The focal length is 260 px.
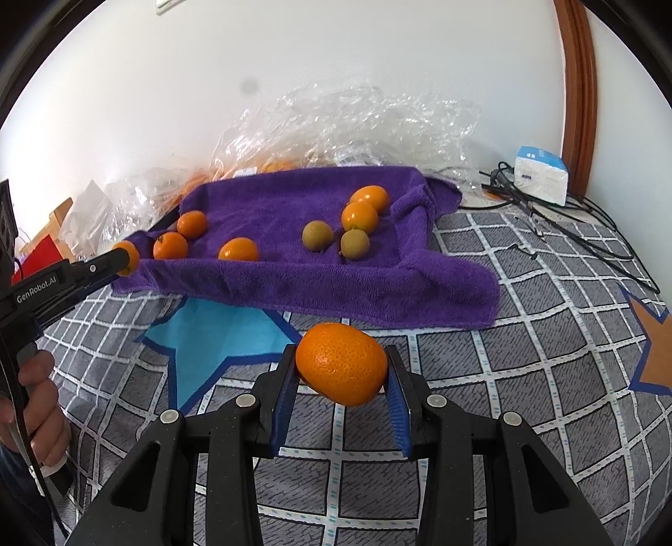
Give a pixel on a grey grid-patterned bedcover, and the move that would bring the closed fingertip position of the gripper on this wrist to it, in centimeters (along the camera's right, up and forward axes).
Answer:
(525, 357), offset (11.3, -0.7, -0.3)

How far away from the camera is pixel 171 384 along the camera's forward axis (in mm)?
143

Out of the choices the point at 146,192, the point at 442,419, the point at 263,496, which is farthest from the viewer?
the point at 146,192

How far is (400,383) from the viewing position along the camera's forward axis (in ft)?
0.286

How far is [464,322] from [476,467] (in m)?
0.090

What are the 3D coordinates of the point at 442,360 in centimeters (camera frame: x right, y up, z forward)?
(6.0, -4.4, 13.9)

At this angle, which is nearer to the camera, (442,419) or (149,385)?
(442,419)

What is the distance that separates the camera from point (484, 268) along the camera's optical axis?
148 millimetres

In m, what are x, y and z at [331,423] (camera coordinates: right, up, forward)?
(-0.005, -0.071, 0.121)

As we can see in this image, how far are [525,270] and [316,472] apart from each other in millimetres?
206

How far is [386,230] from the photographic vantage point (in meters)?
0.235

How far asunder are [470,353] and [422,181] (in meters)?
0.197

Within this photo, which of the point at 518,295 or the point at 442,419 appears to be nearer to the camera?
the point at 442,419

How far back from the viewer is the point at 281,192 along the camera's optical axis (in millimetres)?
332

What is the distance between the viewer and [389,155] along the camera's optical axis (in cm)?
33.0

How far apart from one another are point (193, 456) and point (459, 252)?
0.754 ft

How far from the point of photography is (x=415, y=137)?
333 mm

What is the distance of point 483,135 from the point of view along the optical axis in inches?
14.56
